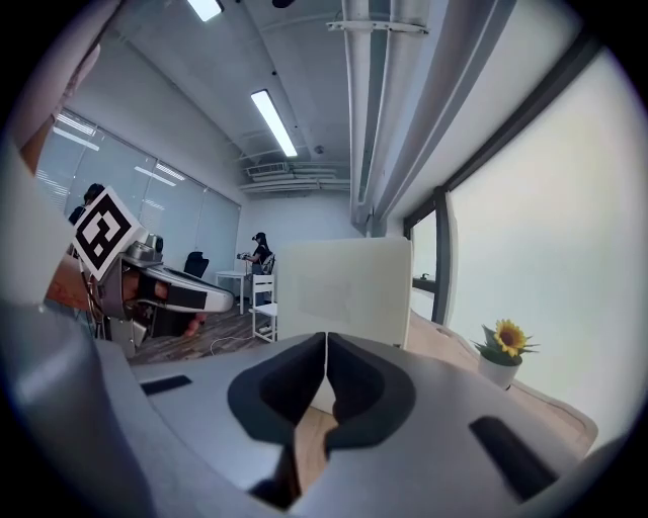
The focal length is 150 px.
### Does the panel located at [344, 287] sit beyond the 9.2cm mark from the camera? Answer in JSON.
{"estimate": true}

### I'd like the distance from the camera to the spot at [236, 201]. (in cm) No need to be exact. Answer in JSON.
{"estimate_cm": 318}

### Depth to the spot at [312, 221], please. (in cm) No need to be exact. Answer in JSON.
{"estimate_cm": 328}

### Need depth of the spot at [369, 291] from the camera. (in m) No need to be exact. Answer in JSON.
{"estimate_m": 0.21}

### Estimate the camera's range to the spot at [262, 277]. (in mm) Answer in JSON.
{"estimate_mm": 1986}

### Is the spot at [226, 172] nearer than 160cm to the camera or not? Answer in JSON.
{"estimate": false}

